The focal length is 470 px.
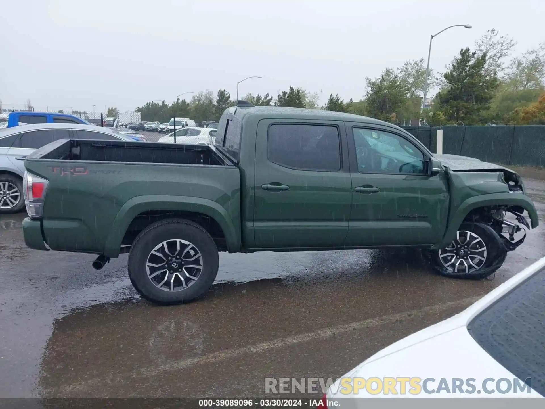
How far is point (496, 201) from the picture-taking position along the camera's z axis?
5.43 m

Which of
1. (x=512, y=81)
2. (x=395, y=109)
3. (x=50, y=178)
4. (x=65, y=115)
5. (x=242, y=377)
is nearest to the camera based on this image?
(x=242, y=377)

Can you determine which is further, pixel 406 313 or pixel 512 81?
pixel 512 81

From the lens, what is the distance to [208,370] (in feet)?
11.6

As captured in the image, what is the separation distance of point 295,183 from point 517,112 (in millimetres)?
30879

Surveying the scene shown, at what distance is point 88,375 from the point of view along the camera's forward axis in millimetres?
3445

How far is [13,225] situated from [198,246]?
16.0 feet

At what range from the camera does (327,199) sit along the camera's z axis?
4918mm

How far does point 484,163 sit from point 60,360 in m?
5.30

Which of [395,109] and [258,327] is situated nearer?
[258,327]

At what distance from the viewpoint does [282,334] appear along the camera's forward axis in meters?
4.14

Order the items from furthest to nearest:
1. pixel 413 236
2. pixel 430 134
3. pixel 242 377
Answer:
pixel 430 134 → pixel 413 236 → pixel 242 377

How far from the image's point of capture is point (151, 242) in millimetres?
4523

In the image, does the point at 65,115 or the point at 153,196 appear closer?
the point at 153,196

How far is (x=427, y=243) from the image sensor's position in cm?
538

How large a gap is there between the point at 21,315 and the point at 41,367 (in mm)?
1072

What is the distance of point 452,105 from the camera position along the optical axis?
29.8 metres

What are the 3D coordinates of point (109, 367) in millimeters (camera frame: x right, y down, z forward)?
(-1237, 1235, 3543)

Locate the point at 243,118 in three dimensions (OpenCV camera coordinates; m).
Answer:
(-0.30, -0.91, 4.98)

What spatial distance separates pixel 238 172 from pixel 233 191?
21cm

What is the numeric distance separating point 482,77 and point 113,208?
97.1 feet

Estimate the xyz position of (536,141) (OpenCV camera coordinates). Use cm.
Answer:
(1038, -247, 1838)

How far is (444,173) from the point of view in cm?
533
